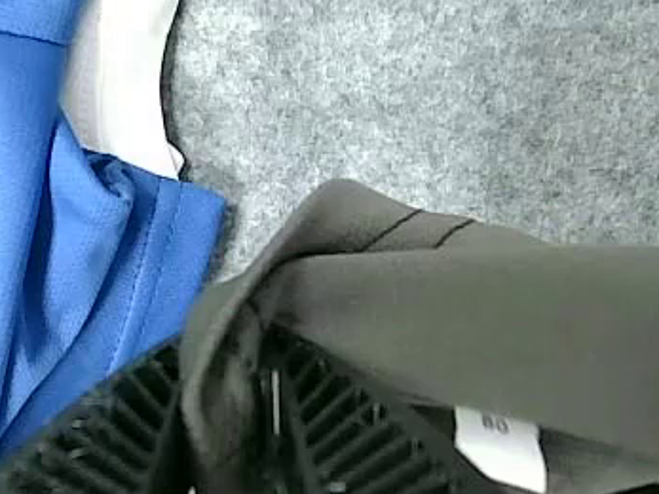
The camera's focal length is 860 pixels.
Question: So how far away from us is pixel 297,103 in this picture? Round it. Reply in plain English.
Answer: The camera is 9 in from pixel 297,103.

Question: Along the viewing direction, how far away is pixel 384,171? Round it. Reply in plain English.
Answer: I'd say 9 in.

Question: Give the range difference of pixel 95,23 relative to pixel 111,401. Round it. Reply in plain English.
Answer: 4 in more distance.

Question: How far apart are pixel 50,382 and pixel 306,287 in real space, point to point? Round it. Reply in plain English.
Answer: It comes to 4 in.

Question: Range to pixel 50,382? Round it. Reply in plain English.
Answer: Roughly 9 in.

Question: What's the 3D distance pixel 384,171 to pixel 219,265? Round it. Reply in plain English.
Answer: Close to 2 in.

